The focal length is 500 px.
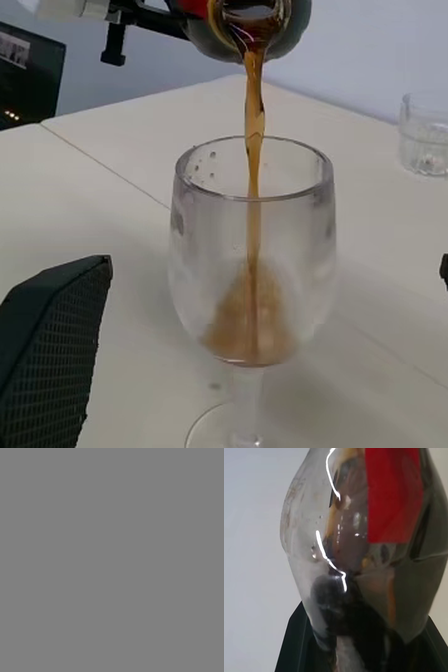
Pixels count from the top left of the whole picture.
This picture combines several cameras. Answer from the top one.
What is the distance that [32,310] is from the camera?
71 millimetres

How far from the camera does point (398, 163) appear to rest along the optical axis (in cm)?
57.4

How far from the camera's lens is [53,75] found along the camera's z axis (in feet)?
2.846

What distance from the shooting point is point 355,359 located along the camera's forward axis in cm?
31.2

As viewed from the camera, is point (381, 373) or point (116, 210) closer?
point (381, 373)

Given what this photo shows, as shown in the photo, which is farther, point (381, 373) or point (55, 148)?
point (55, 148)

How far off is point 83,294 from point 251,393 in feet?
0.674

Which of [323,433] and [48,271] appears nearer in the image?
[48,271]

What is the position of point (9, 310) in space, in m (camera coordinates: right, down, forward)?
(-0.031, 0.013, 0.072)

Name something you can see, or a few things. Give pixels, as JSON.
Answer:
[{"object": "dark brown-red drink", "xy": [255, 124]}, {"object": "rounded bowl", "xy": [252, 300]}, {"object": "short clear tumbler", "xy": [434, 133]}]

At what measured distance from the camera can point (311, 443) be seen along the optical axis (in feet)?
0.853

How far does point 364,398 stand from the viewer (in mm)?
286

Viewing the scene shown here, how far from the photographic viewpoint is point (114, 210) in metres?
0.467

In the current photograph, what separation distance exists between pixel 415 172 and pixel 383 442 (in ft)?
1.190

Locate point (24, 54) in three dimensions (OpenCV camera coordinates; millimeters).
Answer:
(-358, -305, 889)

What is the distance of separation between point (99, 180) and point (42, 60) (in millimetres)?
468

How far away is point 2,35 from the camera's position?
90.3 centimetres

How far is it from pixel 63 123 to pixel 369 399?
1.759 feet
